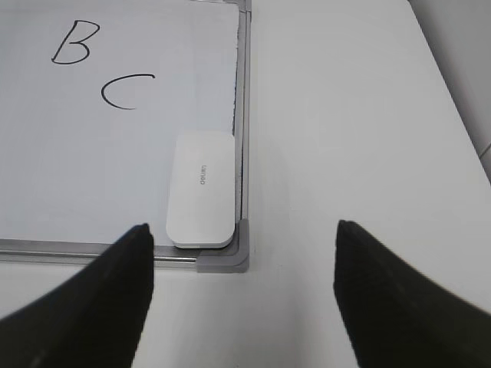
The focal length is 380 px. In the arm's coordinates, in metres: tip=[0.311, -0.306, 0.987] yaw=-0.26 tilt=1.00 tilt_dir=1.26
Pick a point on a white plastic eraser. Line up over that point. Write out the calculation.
White plastic eraser: pixel (201, 190)
Spot straight below the gripper: (217, 349)
Offset right in the image: about -0.020 m
Offset up in the image: about 0.142 m
Image right, in the arm's axes = (cos(yaw), sin(yaw)) = (cos(-0.26), sin(-0.26)) = (0.966, -0.257)
Image up, in the arm's axes = (-sin(yaw), cos(yaw)) = (0.257, 0.966)
Move = offset right * image right + offset up * image up = -0.020 * (0.966, -0.257) + 0.142 * (0.257, 0.966) = (0.017, 0.142) m
New position = tip + move = (0.311, -0.306) + (0.017, 0.142) = (0.328, -0.164) m
Distance to move = sqrt(0.017^2 + 0.142^2) = 0.143 m
Already lined up (within 0.02 m)? 0.143 >= 0.02, so no
